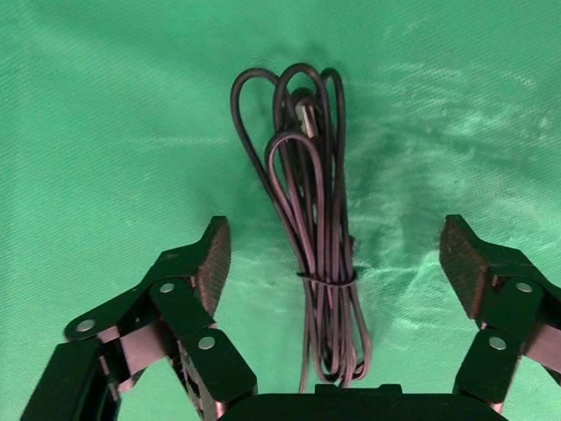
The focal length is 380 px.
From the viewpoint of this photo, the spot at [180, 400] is 201 millimeters away.
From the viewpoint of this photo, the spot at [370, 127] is 146 millimeters away.
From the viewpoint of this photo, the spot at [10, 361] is 200 millimeters away.
